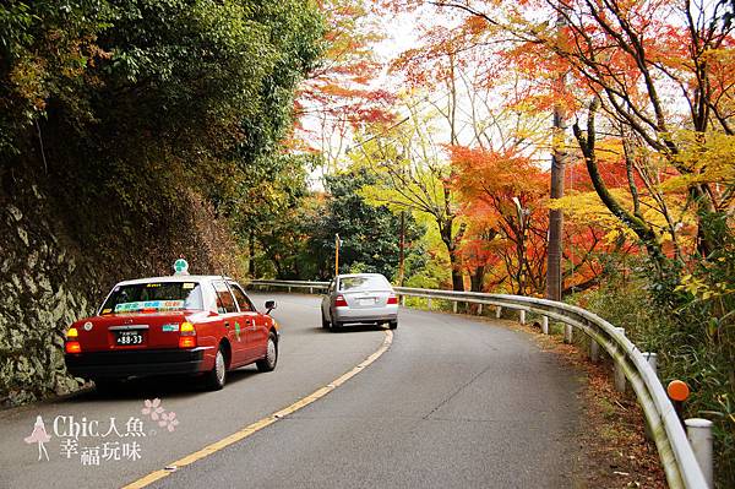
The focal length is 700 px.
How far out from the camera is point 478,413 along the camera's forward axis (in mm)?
7750

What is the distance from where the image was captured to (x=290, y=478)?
5359 mm

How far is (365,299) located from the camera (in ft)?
60.7

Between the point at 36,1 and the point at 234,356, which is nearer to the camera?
the point at 36,1

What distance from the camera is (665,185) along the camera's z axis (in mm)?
10039

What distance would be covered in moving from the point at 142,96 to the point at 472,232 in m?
17.4

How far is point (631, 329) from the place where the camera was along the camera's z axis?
10.8 metres

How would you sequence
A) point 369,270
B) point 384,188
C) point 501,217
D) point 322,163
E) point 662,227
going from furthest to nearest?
point 369,270 → point 384,188 → point 501,217 → point 322,163 → point 662,227

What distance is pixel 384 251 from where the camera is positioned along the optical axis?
41.8 m

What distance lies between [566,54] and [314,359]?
681cm

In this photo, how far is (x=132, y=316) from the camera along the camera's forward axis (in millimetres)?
8750

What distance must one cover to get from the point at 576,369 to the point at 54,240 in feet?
28.2

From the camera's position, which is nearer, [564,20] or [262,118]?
[564,20]

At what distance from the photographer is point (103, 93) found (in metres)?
12.0

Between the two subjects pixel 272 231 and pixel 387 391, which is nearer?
pixel 387 391

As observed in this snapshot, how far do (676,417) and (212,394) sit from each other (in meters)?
6.32

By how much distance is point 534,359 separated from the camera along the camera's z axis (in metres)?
12.5

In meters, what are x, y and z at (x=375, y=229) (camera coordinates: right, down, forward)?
(0.48, -0.89, 42.34)

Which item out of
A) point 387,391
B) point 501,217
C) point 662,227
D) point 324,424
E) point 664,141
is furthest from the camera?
point 501,217

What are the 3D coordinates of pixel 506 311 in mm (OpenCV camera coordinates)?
(4825, 2338, 24359)

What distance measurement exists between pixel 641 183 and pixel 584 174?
8.74 feet

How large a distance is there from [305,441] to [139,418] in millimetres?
2277

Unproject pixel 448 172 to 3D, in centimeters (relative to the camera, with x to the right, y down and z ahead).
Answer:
(340, -302, 2931)
